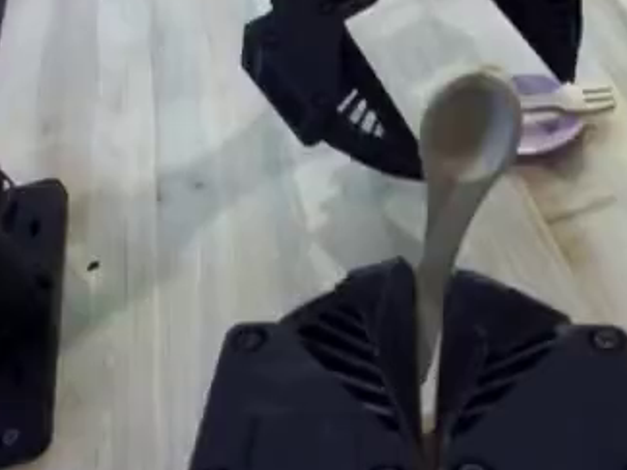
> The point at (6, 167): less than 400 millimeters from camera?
no
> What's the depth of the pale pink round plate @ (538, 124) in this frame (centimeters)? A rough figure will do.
Somewhere near 45 centimeters.
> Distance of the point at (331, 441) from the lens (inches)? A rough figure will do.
5 inches, roughly.
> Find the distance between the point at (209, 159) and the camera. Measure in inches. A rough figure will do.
About 20 inches.
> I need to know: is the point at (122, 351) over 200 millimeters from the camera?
yes
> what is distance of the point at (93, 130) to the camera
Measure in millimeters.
It's roughly 549 millimeters from the lens.
